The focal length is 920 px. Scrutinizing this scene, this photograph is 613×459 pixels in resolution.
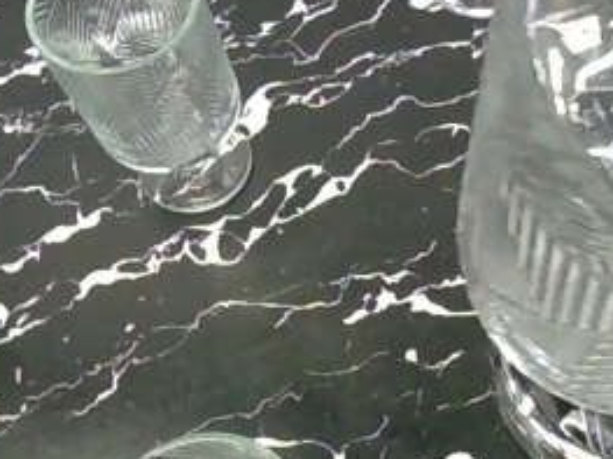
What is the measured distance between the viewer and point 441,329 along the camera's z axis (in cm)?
41.6

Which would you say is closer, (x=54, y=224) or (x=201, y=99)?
(x=201, y=99)

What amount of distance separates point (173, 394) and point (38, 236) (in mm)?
113

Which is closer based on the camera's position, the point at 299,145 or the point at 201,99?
the point at 201,99

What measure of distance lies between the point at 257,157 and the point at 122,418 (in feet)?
0.480

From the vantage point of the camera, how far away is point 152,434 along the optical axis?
0.415m

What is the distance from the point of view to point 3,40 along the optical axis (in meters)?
0.543

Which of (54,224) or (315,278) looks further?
(54,224)

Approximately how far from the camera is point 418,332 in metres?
0.417

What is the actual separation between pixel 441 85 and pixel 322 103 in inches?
2.44

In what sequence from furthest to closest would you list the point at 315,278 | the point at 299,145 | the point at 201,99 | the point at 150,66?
the point at 299,145, the point at 315,278, the point at 201,99, the point at 150,66

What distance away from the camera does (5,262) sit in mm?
474

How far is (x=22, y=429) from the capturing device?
42.8 centimetres

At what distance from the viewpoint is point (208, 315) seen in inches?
17.33

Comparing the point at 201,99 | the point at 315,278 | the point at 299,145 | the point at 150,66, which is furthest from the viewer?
the point at 299,145

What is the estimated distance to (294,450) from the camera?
40.0cm

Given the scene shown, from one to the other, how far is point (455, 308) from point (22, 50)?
0.918 feet

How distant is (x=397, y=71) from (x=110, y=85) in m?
0.169

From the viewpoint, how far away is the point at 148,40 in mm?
435

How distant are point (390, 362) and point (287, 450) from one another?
61 mm

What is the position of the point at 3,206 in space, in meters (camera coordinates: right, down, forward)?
(-0.148, -0.010, 0.490)

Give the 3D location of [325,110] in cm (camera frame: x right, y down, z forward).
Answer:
(1.1, -6.0, 48.7)

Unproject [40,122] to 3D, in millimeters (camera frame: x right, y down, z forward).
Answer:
(-134, -53, 512)
